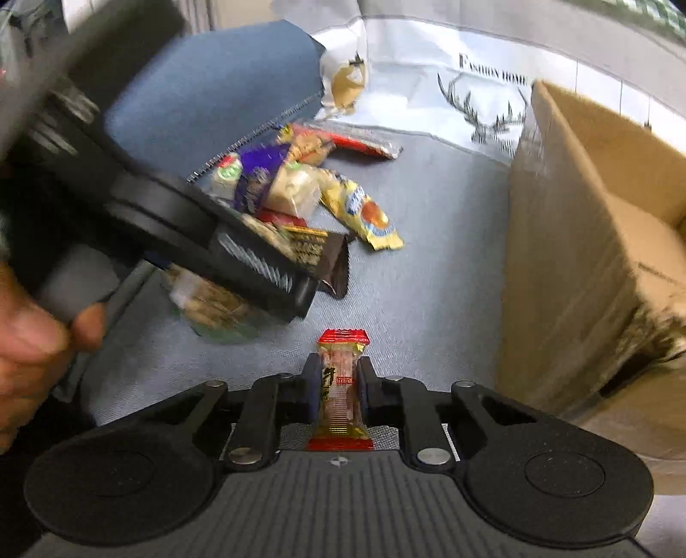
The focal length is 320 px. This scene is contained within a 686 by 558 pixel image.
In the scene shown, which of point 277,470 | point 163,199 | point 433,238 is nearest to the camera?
point 277,470

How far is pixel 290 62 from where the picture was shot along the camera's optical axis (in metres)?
0.361

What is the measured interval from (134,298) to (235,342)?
0.357ft

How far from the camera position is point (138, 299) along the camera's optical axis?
228 millimetres

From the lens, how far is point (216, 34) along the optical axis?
11.59 inches

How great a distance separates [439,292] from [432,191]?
0.137m

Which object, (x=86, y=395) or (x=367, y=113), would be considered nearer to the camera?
(x=86, y=395)

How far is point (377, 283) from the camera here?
238 mm

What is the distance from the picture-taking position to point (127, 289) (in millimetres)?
225

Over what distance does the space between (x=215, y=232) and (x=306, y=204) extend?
0.181 metres

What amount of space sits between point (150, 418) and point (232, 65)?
356mm

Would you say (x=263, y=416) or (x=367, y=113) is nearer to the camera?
(x=263, y=416)

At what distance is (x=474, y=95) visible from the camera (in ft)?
1.455

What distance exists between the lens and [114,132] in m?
0.182

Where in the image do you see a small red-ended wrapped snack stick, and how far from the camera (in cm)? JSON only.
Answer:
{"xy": [341, 386], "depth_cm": 12.6}

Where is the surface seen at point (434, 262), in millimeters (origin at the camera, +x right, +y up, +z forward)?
(77, 22, 252)

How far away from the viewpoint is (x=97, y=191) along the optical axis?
6.7cm

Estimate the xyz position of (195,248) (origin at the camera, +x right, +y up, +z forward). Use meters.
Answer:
(-0.043, 0.012, 0.088)

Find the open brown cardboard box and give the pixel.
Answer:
[579, 257]
